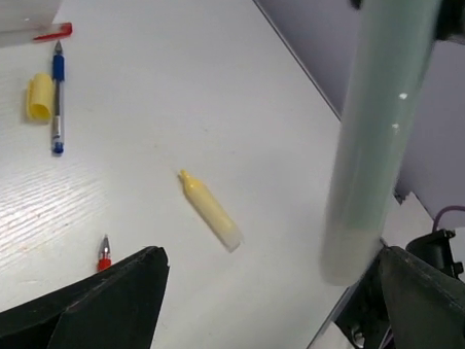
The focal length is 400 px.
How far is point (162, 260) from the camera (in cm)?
14.5
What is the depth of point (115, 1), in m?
0.50
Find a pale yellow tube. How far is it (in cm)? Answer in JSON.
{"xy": [197, 193], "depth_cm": 44.5}
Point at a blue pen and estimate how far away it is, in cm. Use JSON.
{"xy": [57, 62], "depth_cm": 40.3}
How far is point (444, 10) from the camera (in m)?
0.08
